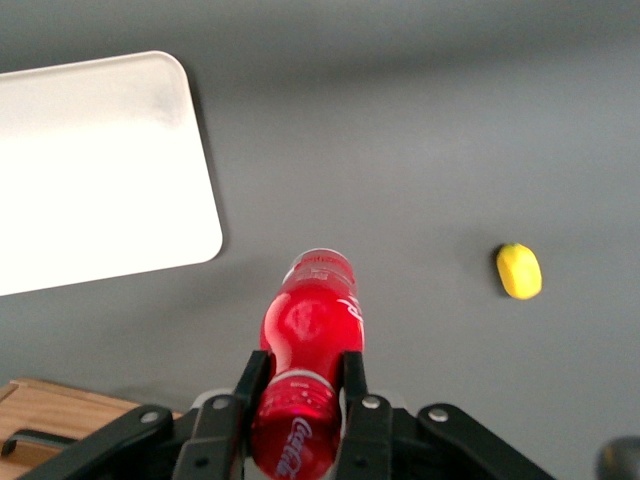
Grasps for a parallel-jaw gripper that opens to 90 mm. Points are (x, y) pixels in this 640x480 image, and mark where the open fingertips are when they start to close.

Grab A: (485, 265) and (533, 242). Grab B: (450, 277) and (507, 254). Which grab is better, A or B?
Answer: A

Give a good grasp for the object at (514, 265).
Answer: [[485, 275], [541, 262]]

